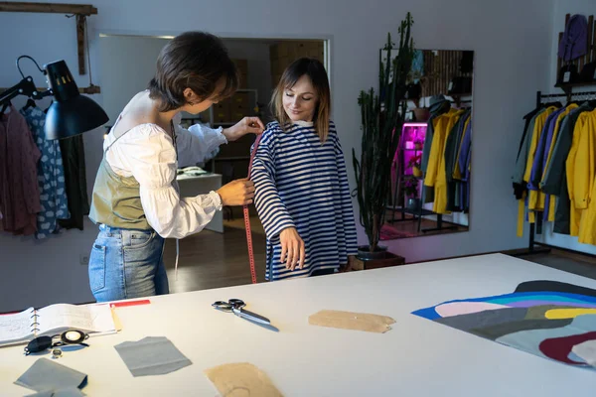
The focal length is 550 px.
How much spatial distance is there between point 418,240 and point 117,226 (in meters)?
3.42

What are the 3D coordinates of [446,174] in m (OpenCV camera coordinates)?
(1.25, -0.21, 4.66)

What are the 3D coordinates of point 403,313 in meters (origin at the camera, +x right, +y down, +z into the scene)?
(0.26, 0.28, 1.34)

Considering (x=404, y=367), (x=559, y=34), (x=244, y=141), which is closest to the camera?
(x=404, y=367)

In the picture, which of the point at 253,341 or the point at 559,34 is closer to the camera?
the point at 253,341

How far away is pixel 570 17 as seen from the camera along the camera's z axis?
184 inches

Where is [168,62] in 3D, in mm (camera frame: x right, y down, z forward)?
(-349, -367, 1486)

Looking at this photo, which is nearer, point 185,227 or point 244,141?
point 185,227

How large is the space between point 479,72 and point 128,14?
286 cm

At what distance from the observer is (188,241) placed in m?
4.04

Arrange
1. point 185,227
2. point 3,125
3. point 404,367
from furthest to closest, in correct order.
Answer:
point 3,125 > point 185,227 > point 404,367

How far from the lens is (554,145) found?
4.33 meters

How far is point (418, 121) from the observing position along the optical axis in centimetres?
449

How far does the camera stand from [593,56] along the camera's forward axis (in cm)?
450

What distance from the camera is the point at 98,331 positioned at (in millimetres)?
1216

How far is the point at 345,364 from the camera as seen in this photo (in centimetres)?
106

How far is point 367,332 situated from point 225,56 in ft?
2.77

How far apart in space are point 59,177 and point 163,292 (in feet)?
6.36

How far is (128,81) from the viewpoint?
3605mm

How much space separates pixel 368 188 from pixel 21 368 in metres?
3.13

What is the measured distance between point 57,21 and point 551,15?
4.04 meters

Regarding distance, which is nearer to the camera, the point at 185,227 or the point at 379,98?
the point at 185,227

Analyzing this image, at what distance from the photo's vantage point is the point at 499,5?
15.3 feet
